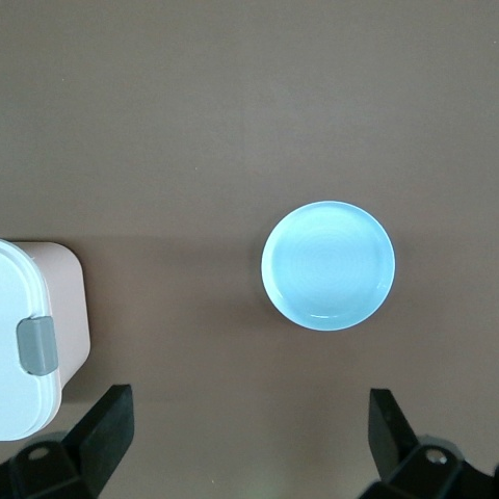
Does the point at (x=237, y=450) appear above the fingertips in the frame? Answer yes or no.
No

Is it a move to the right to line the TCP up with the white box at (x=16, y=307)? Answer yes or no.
No

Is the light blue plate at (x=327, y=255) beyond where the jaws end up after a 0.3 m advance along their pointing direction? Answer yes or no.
Yes

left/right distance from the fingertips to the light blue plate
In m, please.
Right: 0.081 m

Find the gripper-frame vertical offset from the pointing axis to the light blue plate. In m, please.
Up: 0.006 m

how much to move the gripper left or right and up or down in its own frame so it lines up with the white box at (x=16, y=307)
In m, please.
Left: 0.273 m / down: 0.032 m

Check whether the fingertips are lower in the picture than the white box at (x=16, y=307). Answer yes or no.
Yes

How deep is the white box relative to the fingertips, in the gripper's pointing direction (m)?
0.268 m

